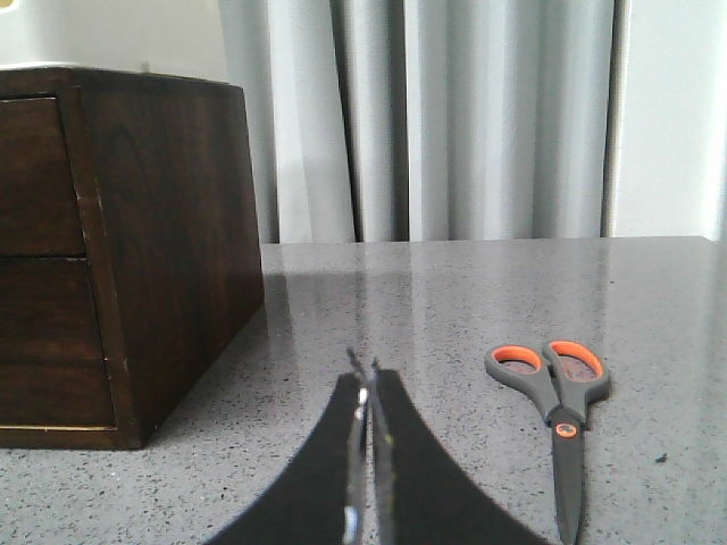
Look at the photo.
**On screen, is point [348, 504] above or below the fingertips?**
Below

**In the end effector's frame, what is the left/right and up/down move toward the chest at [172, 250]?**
Left 121 mm, then down 47 mm

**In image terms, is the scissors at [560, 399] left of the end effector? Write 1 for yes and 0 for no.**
0

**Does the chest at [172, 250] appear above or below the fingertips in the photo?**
Above

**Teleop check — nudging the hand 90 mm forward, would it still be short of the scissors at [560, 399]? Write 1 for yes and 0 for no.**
1

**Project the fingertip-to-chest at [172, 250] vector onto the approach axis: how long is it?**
236 mm

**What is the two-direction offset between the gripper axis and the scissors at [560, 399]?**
Right 119 mm, then down 126 mm

